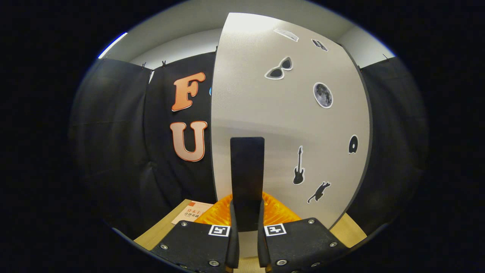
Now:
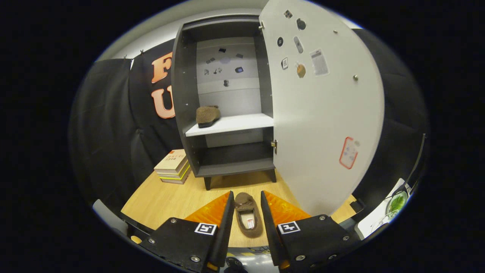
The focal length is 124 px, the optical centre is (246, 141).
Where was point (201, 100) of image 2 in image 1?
hidden
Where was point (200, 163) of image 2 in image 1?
hidden
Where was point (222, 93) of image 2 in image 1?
hidden
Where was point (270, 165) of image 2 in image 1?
hidden
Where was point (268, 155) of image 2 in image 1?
hidden
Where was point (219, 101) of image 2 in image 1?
hidden
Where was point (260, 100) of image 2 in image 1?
hidden
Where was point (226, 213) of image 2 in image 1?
on the gripper
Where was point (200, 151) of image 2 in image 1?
hidden
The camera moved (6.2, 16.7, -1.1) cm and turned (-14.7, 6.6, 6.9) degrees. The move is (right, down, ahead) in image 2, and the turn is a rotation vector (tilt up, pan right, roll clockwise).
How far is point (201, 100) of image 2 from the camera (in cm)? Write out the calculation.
Same point in image 1: hidden, so can't triangulate
Depth ≈ 60.3 cm
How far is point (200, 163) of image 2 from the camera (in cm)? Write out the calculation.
Same point in image 1: hidden, so can't triangulate
Depth ≈ 50.3 cm
